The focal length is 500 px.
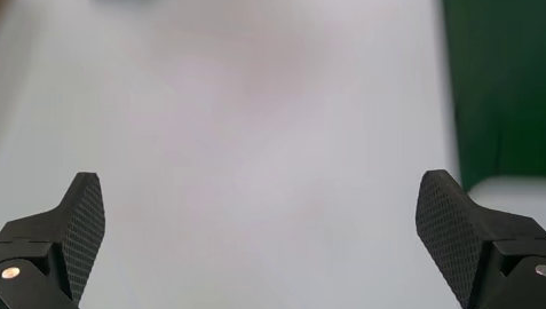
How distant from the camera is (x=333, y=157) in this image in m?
0.372

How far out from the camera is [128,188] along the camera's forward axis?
34.5 centimetres

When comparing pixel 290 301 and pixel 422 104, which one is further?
pixel 422 104

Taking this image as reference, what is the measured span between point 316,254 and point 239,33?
200 mm

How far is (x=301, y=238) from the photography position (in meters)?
0.340

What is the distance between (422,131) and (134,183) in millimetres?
219

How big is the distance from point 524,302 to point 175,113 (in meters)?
0.313

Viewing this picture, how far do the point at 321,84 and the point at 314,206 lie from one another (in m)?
0.107

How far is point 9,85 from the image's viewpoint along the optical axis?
0.375m

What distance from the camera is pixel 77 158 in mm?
352

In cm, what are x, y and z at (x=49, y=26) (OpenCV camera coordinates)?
(-19.0, -10.9, 40.7)

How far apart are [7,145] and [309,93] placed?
234mm

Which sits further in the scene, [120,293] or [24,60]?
[24,60]

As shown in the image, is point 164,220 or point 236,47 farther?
point 236,47

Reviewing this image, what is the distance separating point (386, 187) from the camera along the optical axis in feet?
1.195

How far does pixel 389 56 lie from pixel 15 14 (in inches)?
12.64

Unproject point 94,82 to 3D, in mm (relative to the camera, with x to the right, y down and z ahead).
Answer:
(-143, -57, 385)

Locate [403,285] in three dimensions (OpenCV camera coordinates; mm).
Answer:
(83, 85, 331)

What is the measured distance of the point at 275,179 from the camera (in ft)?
1.181

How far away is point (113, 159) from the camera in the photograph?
0.355m

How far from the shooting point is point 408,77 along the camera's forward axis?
415 mm
